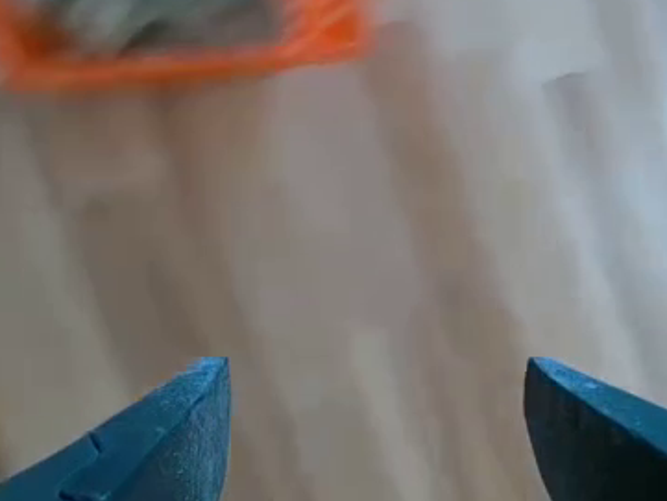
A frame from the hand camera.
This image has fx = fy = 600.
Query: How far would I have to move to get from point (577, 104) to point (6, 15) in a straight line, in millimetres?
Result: Roughly 243 mm.
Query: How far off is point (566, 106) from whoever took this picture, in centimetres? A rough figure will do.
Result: Roughly 29 cm.
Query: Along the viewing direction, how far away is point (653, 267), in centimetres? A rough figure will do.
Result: Roughly 30 cm.
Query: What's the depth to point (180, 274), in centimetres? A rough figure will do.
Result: Roughly 23 cm.
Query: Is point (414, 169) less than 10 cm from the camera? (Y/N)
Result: N.
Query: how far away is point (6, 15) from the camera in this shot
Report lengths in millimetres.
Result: Roughly 174 mm.
